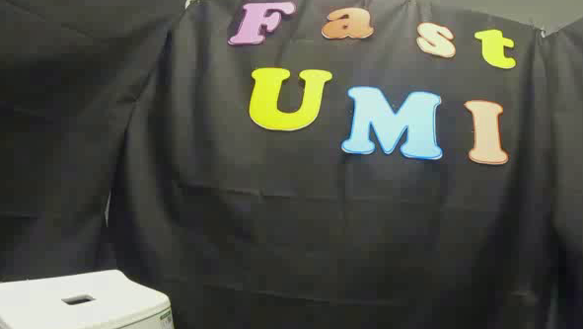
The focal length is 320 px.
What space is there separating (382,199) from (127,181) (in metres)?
0.98

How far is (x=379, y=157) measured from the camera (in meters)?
1.13

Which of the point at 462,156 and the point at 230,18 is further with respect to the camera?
the point at 230,18

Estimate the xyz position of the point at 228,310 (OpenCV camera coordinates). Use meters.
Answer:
(-0.257, 0.597, 1.065)

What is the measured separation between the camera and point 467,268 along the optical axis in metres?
0.99

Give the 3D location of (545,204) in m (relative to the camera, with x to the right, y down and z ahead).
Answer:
(0.955, 0.136, 0.950)

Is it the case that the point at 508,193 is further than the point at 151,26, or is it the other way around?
the point at 151,26

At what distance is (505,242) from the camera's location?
0.99 metres

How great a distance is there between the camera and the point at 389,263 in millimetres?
1033

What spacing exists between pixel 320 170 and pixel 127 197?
2.513 feet

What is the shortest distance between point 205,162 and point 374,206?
2.138ft

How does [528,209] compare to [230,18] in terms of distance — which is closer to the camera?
[528,209]

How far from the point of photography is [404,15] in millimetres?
1287

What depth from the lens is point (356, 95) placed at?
47.18 inches

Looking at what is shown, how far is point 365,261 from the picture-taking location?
3.428 ft

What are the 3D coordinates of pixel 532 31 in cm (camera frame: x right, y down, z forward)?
(114.4, -86.8, 119.1)

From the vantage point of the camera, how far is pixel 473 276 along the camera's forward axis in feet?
3.21

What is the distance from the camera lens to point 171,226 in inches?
46.15

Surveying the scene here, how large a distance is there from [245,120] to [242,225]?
45.0 cm

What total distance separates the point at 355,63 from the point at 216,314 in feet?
4.04

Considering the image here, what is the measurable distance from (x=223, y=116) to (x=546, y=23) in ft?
6.07
